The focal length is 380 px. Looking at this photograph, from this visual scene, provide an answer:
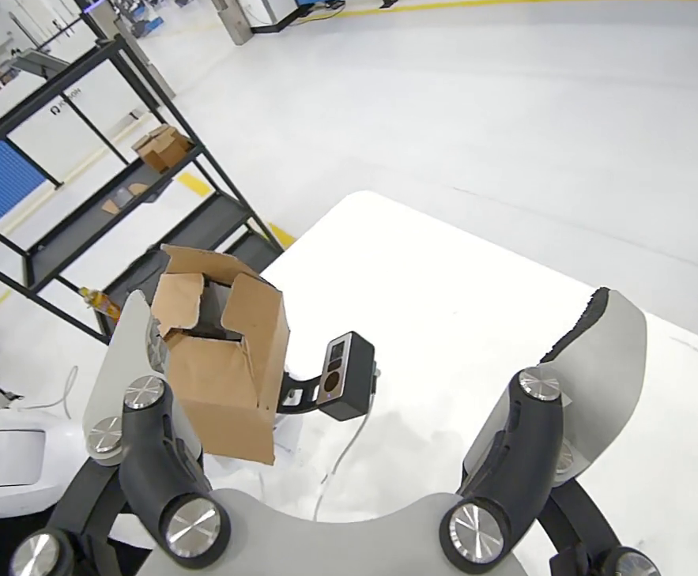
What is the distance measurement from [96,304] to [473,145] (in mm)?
1746

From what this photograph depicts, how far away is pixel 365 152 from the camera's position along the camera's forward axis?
7.039 ft

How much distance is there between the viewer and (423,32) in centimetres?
279.7

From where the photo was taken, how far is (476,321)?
21.60 inches

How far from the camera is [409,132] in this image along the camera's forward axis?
2.088 m

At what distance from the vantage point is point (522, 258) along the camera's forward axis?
22.57 inches

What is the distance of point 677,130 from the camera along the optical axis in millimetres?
1397

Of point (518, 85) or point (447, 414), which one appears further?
point (518, 85)

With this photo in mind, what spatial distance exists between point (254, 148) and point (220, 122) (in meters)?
0.853

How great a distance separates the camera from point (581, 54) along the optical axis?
1891 mm

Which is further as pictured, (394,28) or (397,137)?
(394,28)

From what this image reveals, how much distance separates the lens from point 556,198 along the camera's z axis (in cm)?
145.1

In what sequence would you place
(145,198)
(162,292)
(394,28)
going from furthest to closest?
1. (394,28)
2. (145,198)
3. (162,292)

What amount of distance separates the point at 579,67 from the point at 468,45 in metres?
0.846

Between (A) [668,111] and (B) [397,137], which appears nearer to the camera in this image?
(A) [668,111]

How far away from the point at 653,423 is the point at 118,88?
190.49 inches

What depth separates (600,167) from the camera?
144.7 centimetres

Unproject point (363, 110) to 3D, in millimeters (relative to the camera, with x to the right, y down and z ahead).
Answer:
(58, -1166, 2432)

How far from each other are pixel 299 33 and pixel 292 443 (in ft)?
15.018

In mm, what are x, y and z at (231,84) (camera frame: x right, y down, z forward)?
(-1264, -2095, 3781)

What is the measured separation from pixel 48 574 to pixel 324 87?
3.267 metres

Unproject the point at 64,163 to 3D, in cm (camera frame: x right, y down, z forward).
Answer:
(-293.5, -126.4, 372.9)

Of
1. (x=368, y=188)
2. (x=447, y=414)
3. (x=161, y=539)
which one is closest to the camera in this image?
(x=161, y=539)
